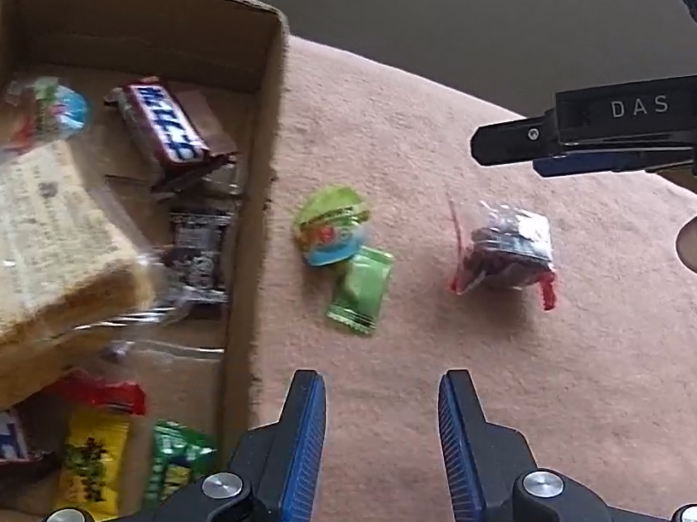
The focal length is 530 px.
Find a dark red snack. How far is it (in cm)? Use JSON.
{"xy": [506, 250], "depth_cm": 27.1}
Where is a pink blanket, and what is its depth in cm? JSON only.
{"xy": [562, 450], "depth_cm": 26.0}
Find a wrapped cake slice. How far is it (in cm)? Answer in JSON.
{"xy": [37, 263], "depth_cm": 14.3}
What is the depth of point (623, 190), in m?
0.389
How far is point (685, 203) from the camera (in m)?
0.418
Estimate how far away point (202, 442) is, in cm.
19.1
